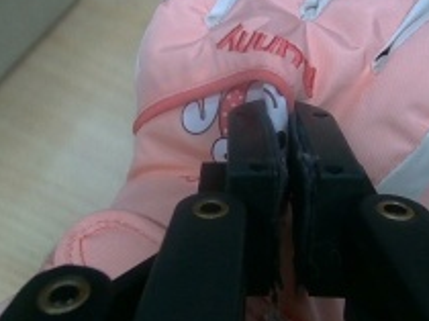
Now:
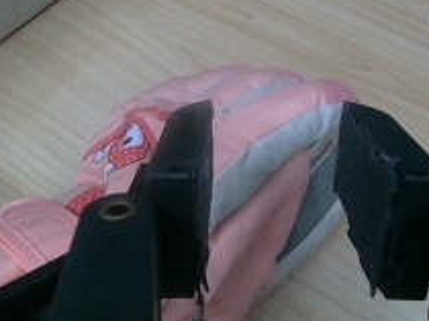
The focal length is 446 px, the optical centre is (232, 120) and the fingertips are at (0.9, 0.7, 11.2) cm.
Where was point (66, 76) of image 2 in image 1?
[63, 135]
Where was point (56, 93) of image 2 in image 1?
[55, 156]
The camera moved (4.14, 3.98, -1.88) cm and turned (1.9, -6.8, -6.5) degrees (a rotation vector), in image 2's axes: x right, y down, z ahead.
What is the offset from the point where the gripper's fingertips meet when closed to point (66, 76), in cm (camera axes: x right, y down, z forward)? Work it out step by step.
In image 1: (63, 135)
Lens distortion: small
Corrected for the turn = (63, 135) rotated by (-1.9, 6.8, 6.5) degrees = (120, 133)
Parallax in y = 133 - 76 = 57 px
Pixels from centre = 133 - 120 = 13 px
Depth = (focal length · move down - pixels from centre · move ahead) / parallax = (446 · 3.98 - 13 · (-1.88)) / 57 = (1775.08 - (-24.44)) / 57 = 1799.52 / 57 = 31.6 cm
Right of the camera = (x - centre x) · depth / focal length = (66 - 232) · 31.6 / 446 = -11.8 cm
Down from the camera = (y - centre y) · depth / focal length = (76 - 120) · 31.6 / 446 = -3.1 cm
From the fingertips = (right, down, depth) - fingertips = (-11.8, -3.1, 31.6) - (0.9, 0.7, 11.2) = (-12.7, -3.8, 20.4) cm
Is that point where the fingertips would close? no
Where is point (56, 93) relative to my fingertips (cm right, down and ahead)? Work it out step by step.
In image 1: (55, 156)
Lens distortion: small
Corrected for the turn = (55, 156) rotated by (-1.9, 6.8, 6.5) degrees = (110, 153)
Parallax in y = 153 - 93 = 60 px
Pixels from centre = 153 - 120 = 33 px
Depth = (focal length · move down - pixels from centre · move ahead) / parallax = (446 · 3.98 - 33 · (-1.88)) / 60 = (1775.08 - (-62.04)) / 60 = 1837.12 / 60 = 30.6 cm
Right of the camera = (x - centre x) · depth / focal length = (56 - 232) · 30.6 / 446 = -12.1 cm
Down from the camera = (y - centre y) · depth / focal length = (93 - 120) · 30.6 / 446 = -1.9 cm
From the fingertips = (right, down, depth) - fingertips = (-12.1, -1.9, 30.6) - (0.9, 0.7, 11.2) = (-13.0, -2.6, 19.4) cm
Is that point where the fingertips would close? no
